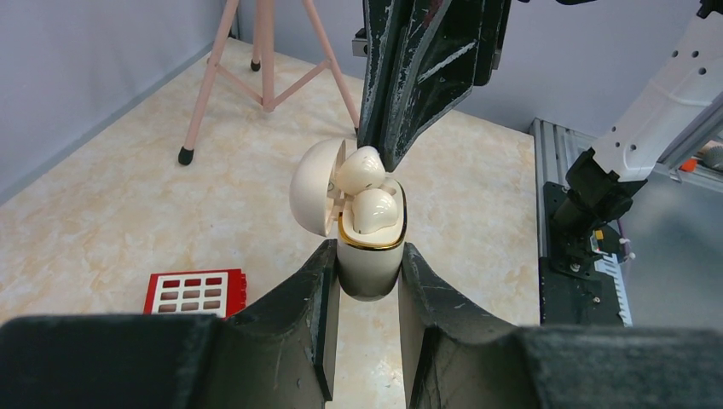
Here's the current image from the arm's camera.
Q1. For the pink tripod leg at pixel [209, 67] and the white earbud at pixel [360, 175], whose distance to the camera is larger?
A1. The pink tripod leg

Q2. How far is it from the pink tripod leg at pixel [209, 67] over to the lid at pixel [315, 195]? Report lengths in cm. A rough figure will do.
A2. Roughly 47cm

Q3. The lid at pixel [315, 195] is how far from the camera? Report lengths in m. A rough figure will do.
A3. Roughly 0.11m

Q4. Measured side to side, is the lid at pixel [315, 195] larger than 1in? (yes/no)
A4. No

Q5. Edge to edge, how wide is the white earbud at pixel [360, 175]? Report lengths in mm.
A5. Roughly 16mm

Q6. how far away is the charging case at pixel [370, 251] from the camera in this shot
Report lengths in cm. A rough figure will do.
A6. Roughly 11cm

